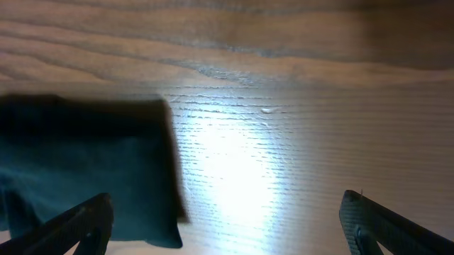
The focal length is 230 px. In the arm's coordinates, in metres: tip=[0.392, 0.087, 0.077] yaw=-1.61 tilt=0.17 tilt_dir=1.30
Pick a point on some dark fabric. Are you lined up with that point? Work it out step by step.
Dark fabric: pixel (79, 152)
Going straight down, the gripper lands at: (244, 128)
Error right in the image ~ -0.130 m
Error up in the image ~ -0.022 m
Image right, in the arm's axes = (cos(yaw), sin(yaw)) = (cos(-1.61), sin(-1.61)) = (-0.039, -0.999)
Image up, in the arm's axes = (-sin(yaw), cos(yaw)) = (0.999, -0.039)
Move = error right * image right + error up * image up = -0.130 * (-0.039, -0.999) + (-0.022) * (0.999, -0.039) = (-0.017, 0.131) m
Goal = tip + move = (0.392, 0.087) + (-0.017, 0.131) = (0.375, 0.218) m
Length of the move = sqrt((-0.017)**2 + 0.131**2) = 0.132 m
Lined up (within 0.02 m)? 0.132 >= 0.02, so no
